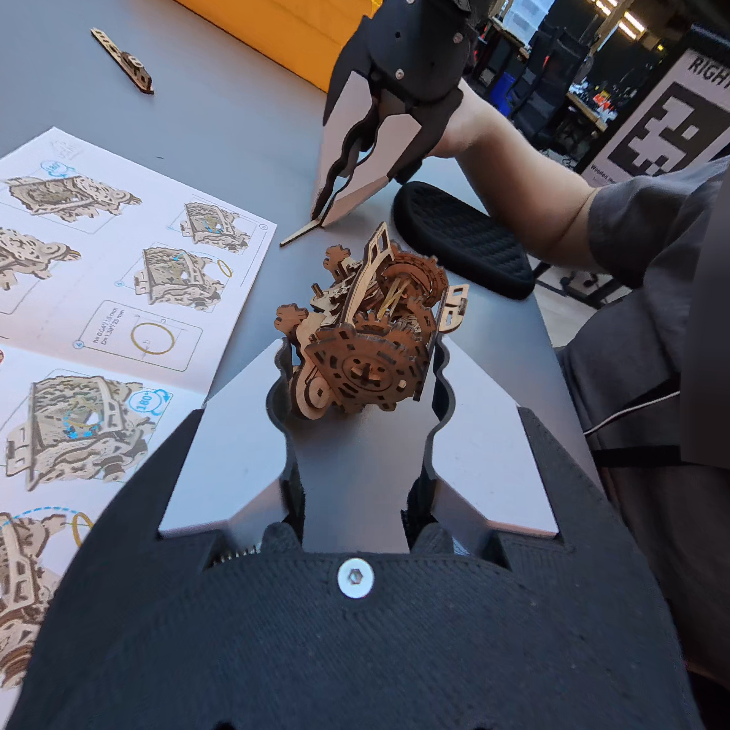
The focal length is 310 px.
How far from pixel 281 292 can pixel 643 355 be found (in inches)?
12.41

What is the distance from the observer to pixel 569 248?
38.7 centimetres

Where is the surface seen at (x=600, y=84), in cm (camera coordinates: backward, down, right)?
(-370.3, -338.6, 284.3)

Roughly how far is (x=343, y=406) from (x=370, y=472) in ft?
0.138

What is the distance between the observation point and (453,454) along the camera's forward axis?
7.6 centimetres

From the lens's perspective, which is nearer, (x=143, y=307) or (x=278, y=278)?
(x=143, y=307)

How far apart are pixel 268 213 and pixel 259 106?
0.573 ft

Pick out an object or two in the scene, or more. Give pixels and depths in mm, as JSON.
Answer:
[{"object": "stick", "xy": [300, 233], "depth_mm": 247}, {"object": "yellow bin", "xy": [292, 35], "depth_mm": 370}, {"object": "open instruction booklet", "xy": [99, 276], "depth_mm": 154}, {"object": "brown wooden gear model", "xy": [367, 335], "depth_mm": 124}]

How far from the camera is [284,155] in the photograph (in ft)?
0.965

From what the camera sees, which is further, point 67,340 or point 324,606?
point 67,340

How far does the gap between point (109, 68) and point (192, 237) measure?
19.2 centimetres

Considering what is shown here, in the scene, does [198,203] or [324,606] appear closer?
[324,606]

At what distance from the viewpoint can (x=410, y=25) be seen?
0.209 meters

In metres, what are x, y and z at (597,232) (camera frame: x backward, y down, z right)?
(-0.353, -0.153, 0.268)

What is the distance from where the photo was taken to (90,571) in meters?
0.055

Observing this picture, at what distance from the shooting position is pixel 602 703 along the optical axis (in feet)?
0.126

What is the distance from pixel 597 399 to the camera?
30.2 cm

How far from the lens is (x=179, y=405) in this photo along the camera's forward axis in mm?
142
